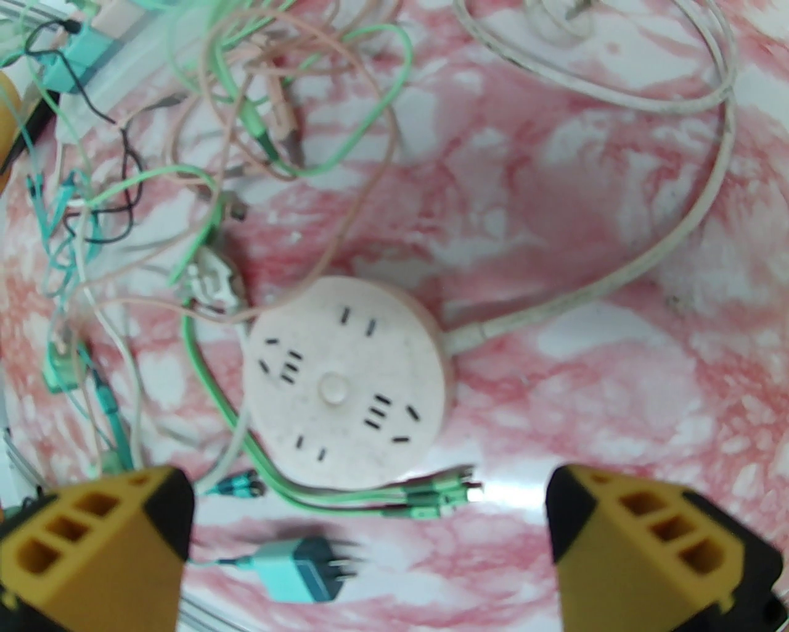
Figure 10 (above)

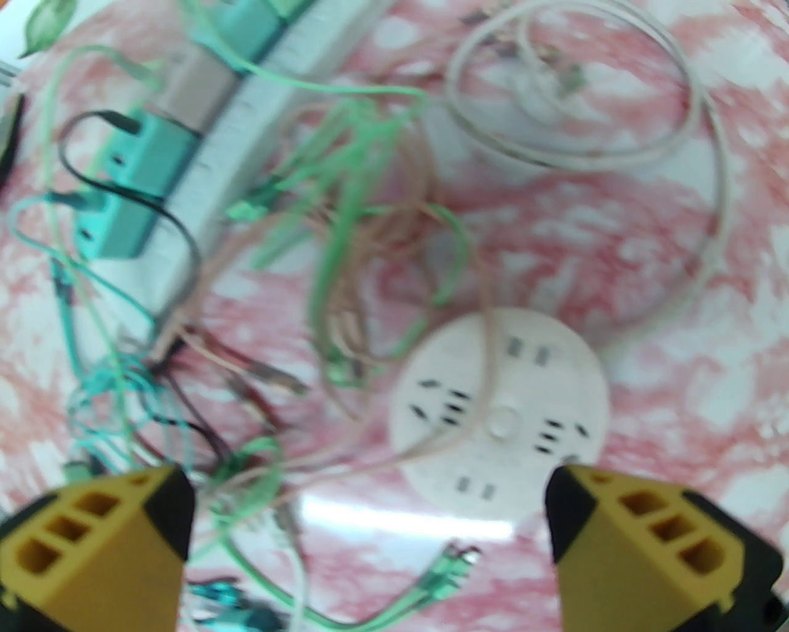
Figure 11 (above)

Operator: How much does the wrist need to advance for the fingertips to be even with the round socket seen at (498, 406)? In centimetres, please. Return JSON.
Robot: {"value_cm": 7.1}
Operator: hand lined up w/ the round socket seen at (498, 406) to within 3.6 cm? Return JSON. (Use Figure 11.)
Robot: {"value": false}
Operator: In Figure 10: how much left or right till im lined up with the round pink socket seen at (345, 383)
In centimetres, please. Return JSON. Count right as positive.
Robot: {"right_cm": -1.3}
